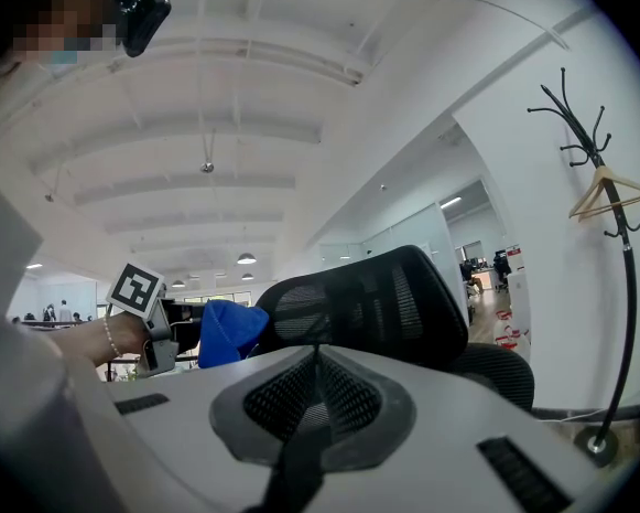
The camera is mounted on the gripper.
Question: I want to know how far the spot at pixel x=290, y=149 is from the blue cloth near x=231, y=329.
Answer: 11.0 feet

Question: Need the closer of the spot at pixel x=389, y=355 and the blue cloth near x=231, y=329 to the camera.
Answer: the spot at pixel x=389, y=355

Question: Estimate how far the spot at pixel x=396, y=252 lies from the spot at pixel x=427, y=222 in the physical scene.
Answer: 11.3 feet

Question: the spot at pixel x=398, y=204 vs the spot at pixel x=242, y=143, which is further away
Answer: the spot at pixel x=398, y=204

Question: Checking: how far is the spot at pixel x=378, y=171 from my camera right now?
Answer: 5.1 feet

